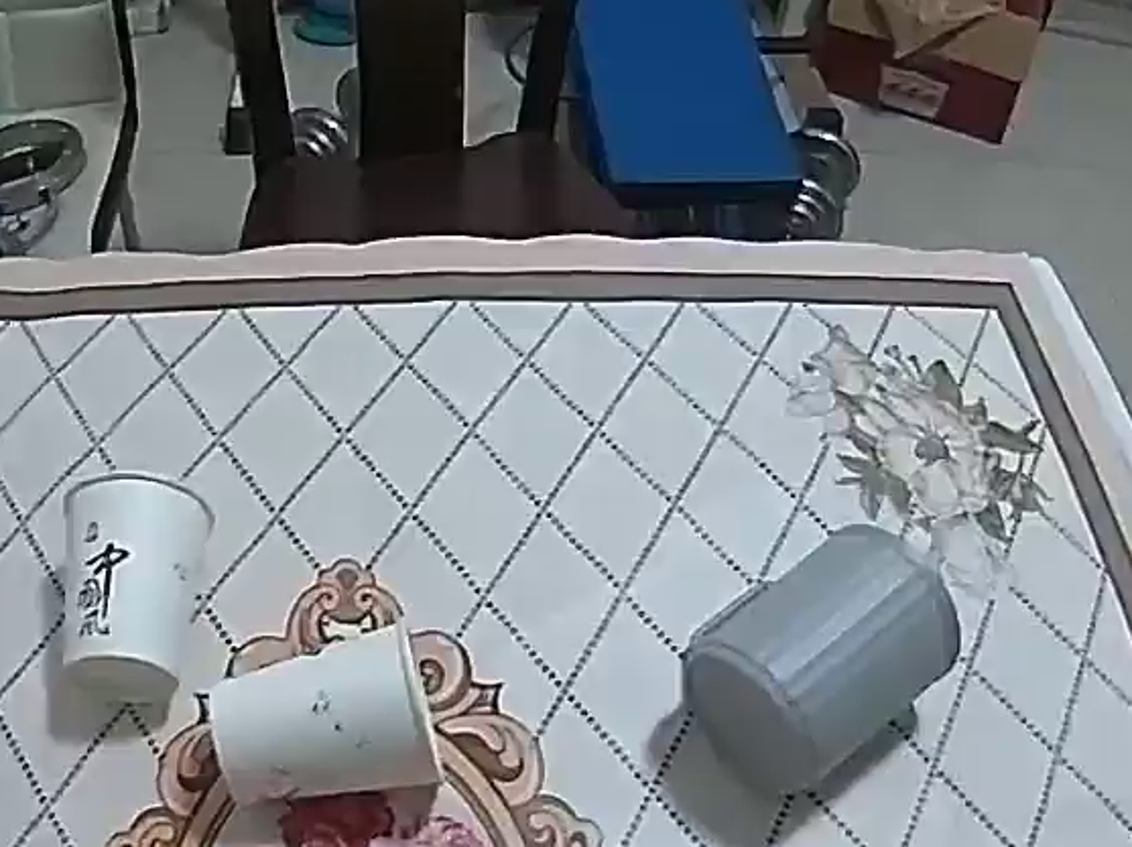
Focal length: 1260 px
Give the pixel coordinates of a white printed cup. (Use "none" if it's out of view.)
131,590
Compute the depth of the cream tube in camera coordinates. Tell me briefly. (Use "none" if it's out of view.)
none
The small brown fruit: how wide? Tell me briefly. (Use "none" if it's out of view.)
none
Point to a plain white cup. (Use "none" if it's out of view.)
328,711
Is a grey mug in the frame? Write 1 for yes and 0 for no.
1
